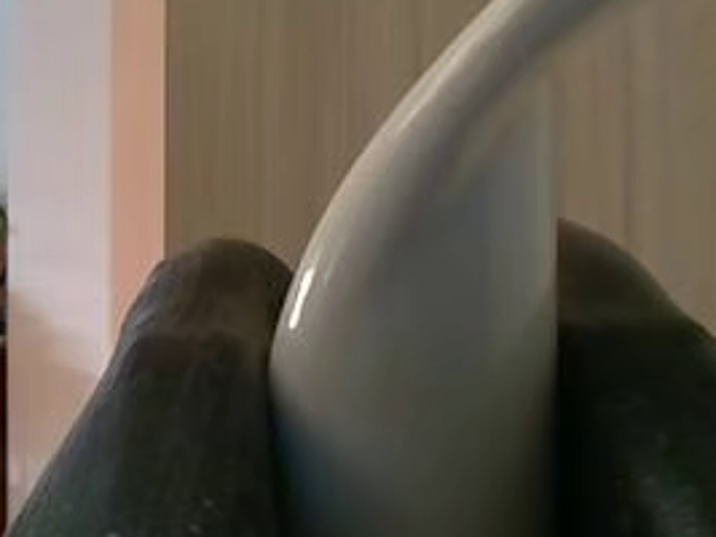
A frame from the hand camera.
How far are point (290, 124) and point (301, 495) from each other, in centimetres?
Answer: About 48 centimetres.
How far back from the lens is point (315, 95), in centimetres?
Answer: About 54 centimetres.
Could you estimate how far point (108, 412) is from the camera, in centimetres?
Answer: About 6 centimetres.
